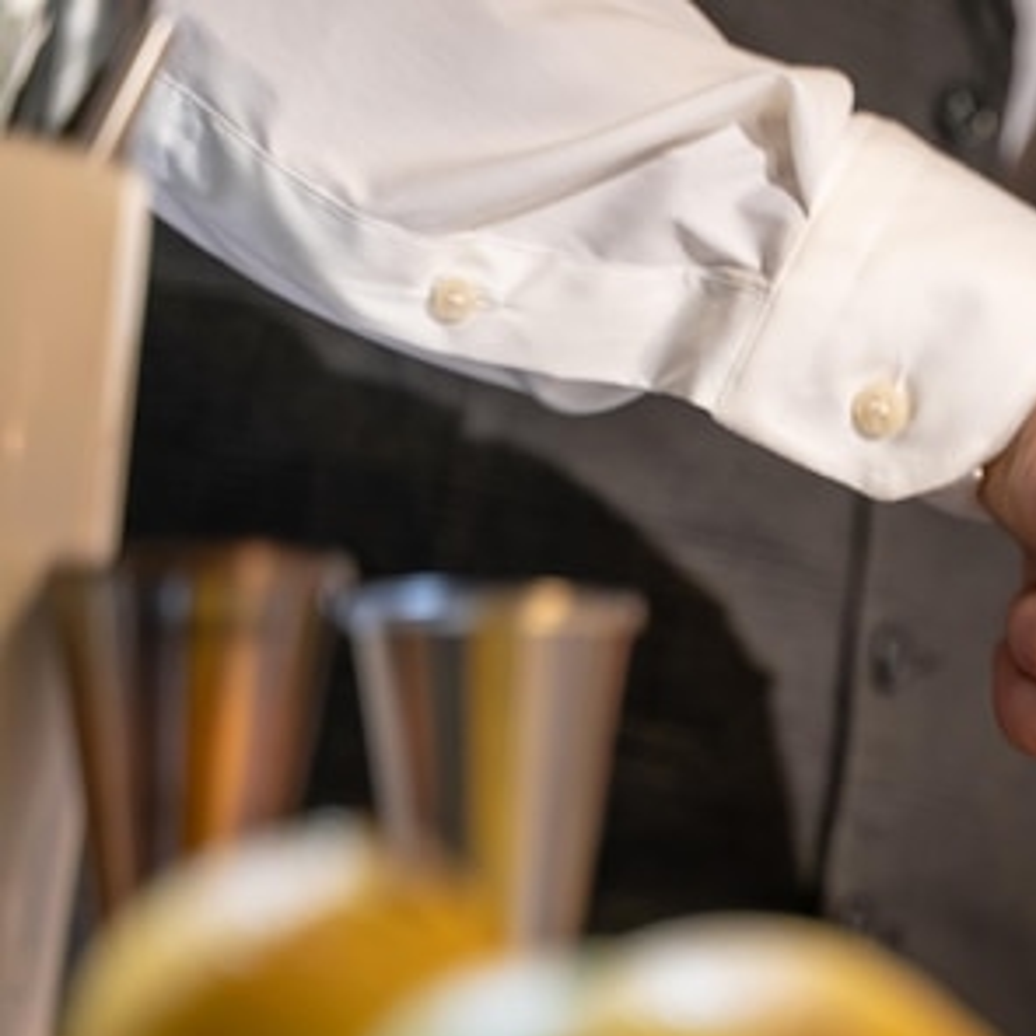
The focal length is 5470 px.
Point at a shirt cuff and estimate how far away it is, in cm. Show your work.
Position in the image: (911, 323)
Edges: (782, 453), (1030, 208)
Span in the image = sqrt((1030 - 782)**2 + (453 - 208)**2) = 349 px
True span ~ 8.2 cm
Distance = focal length * true span / span in the image = 5470 * 8.2 / 349 = 128.5 cm
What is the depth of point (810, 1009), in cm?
84.9
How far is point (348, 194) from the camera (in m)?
1.311
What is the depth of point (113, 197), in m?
1.001
